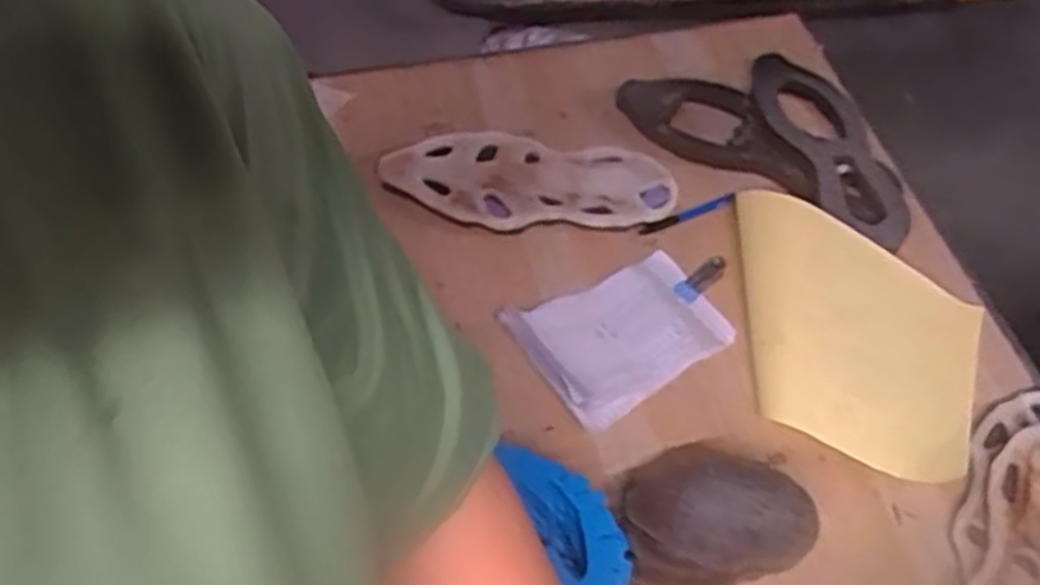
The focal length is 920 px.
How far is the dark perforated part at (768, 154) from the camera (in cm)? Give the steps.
Opposite edges: (618, 89), (910, 217)
True size ~ 32.4 cm
Size in pixels = sqrt((910 - 618)**2 + (217 - 89)**2) = 319 px
Distance = focal length * true size / size in pixels = 920 * 32.4 / 319 = 93.4 cm
